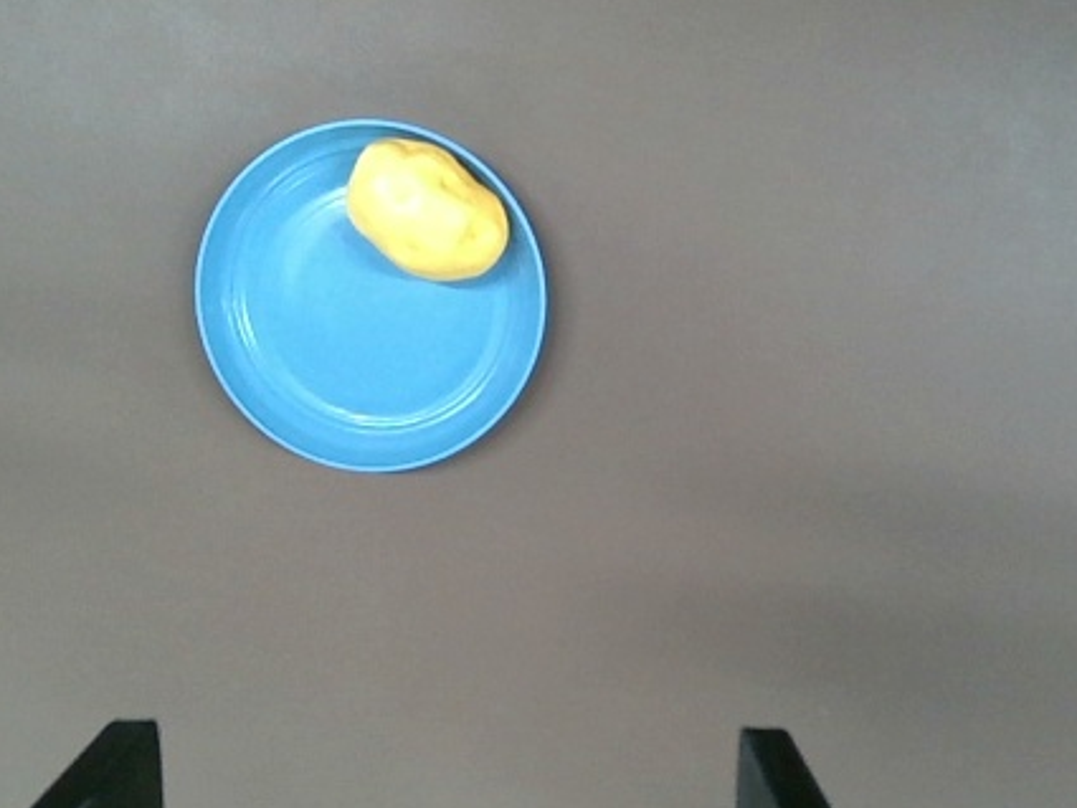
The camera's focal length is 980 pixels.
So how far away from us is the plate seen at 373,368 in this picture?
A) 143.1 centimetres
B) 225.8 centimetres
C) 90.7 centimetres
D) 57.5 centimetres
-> D)
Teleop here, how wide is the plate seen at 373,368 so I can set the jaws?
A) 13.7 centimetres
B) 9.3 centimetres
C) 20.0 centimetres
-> C)
